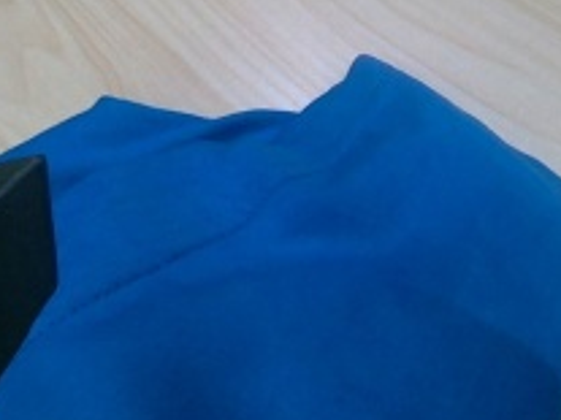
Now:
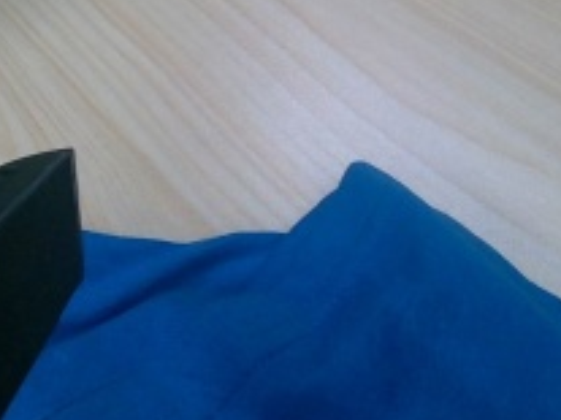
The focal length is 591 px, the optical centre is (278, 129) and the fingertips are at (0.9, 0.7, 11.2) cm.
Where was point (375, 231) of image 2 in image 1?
[378, 114]
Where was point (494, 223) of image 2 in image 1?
[481, 110]
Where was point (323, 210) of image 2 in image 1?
[332, 96]
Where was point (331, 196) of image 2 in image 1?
[339, 85]
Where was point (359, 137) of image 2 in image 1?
[364, 42]
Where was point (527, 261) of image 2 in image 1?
[510, 136]
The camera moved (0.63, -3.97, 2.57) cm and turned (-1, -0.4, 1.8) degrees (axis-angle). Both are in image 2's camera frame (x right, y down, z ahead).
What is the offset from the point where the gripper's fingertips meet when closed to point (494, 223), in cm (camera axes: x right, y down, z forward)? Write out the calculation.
In image 1: (481, 110)
Lens distortion: small
Without the rotation = (481, 110) rotated by (1, 0.4, -1.8) degrees = (485, 93)
Disparity in y = 93 - 223 = -130 px
Pixels from centre = 93 - 129 = -36 px
Depth = (focal length × move down - pixels from centre × move ahead) / disparity = (591 × (-3.97) - (-36) × 2.57) / (-130) = (-2346.27 - (-92.52)) / (-130) = -2253.75 / (-130) = 17.3 cm
Right of the camera = (x - centre x) × depth / focal length = (494 - 278) × 17.3 / 591 = 6.3 cm
Down from the camera = (y - centre y) × depth / focal length = (223 - 129) × 17.3 / 591 = 2.8 cm
Offset = (right, down, depth) - fingertips = (6.3, 2.8, 17.3) - (0.9, 0.7, 11.2) = (5.4, 2.1, 6.1) cm
Between the fingers? no
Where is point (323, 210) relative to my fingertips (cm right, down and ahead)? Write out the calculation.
In image 1: (332, 96)
Lens distortion: small
Without the rotation = (332, 96) rotated by (1, 0.4, -1.8) degrees = (335, 84)
Disparity in y = 84 - 210 = -126 px
Pixels from centre = 84 - 129 = -45 px
Depth = (focal length × move down - pixels from centre × move ahead) / disparity = (591 × (-3.97) - (-45) × 2.57) / (-126) = (-2346.27 - (-115.65)) / (-126) = -2230.62 / (-126) = 17.7 cm
Right of the camera = (x - centre x) × depth / focal length = (323 - 278) × 17.7 / 591 = 1.3 cm
Down from the camera = (y - centre y) × depth / focal length = (210 - 129) × 17.7 / 591 = 2.4 cm
Offset = (right, down, depth) - fingertips = (1.3, 2.4, 17.7) - (0.9, 0.7, 11.2) = (0.4, 1.7, 6.5) cm
Between the fingers? no
